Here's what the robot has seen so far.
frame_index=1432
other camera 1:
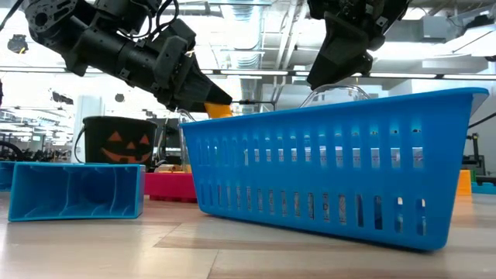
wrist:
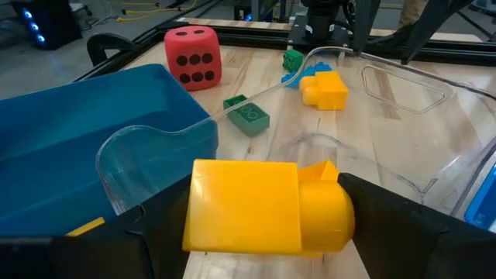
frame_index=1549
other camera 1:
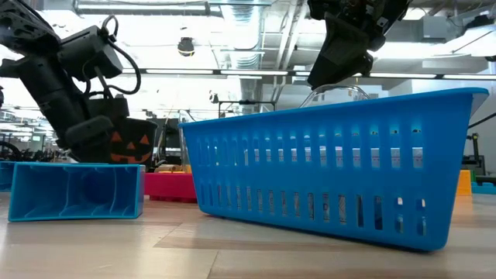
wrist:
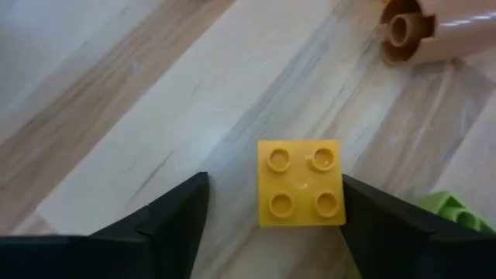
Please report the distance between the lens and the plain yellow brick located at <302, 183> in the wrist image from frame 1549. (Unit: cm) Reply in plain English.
Approximately 9.4 cm.

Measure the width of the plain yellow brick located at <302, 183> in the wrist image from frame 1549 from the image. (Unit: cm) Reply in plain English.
The plain yellow brick located at <302, 183> in the wrist image from frame 1549: about 3.1 cm.

